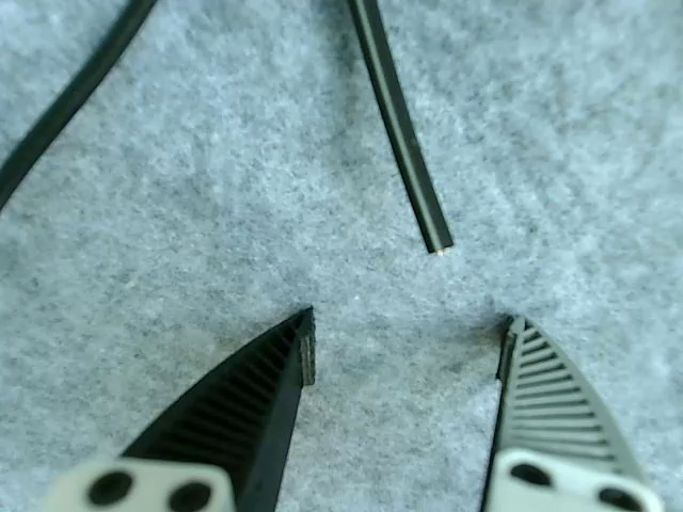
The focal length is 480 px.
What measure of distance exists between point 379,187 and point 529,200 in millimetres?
31

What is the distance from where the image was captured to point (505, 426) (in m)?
0.09

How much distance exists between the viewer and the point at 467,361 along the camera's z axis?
0.12 m

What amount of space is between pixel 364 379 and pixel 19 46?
0.351 feet

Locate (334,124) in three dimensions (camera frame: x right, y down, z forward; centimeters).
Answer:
(-0.1, -2.6, 9.5)

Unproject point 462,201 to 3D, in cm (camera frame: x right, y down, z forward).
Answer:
(2.5, -1.2, 10.1)

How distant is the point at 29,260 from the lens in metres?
0.12

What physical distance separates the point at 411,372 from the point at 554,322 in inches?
1.48

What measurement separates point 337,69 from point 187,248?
0.175ft

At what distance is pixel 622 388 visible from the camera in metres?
0.12

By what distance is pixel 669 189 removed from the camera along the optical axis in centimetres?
9.5

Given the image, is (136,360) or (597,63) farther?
(136,360)

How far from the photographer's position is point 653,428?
131 mm

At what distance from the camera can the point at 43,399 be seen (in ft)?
0.47

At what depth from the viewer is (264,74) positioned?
9.1 cm

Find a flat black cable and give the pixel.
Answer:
(399, 140)

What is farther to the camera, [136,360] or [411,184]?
[136,360]

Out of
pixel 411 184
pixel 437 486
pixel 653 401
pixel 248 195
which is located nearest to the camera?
pixel 411 184
